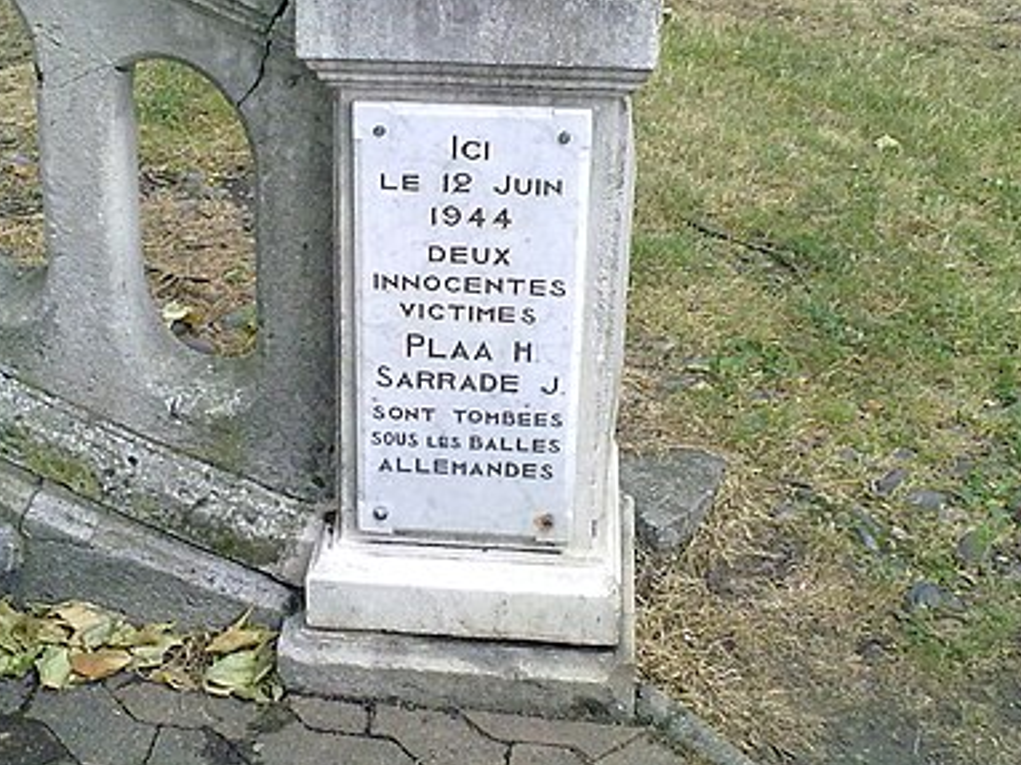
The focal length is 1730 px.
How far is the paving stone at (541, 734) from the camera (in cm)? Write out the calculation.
Edge pixels: (466, 718), (637, 737)
Physical size ≈ 30.5 cm
Apparent size = sqrt((637 - 466)^2 + (737 - 718)^2) = 172 px
Distance from the camera = focal length * physical size / apparent size = 1730 * 30.5 / 172 = 306.8 cm
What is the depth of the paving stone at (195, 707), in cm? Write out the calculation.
Edge pixels: (109, 690), (261, 721)
Physical size ≈ 27.7 cm
Apparent size = sqrt((261 - 109)^2 + (721 - 690)^2) = 155 px
Distance from the camera = focal length * physical size / apparent size = 1730 * 27.7 / 155 = 309.2 cm
